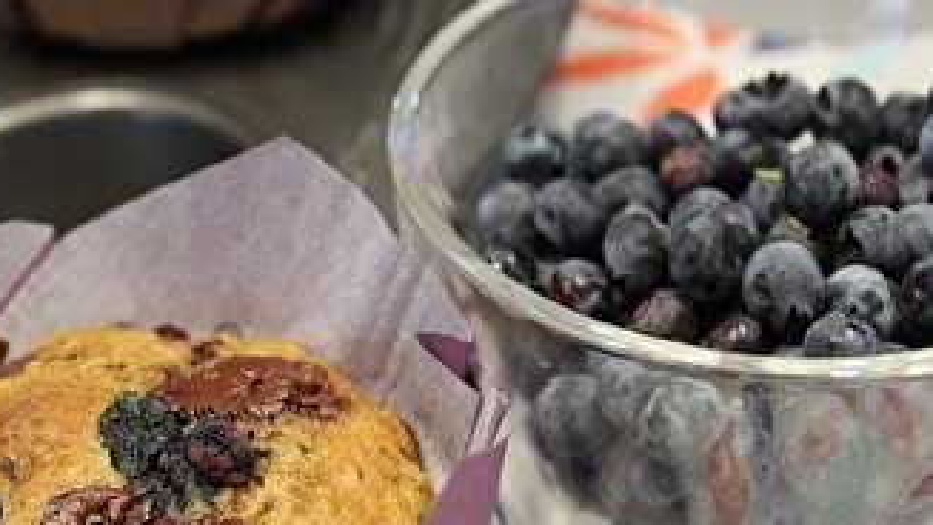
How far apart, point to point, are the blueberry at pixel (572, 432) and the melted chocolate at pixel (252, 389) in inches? 1.7 in
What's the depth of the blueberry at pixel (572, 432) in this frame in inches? 13.3 in
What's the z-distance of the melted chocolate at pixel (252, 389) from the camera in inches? 12.8 in
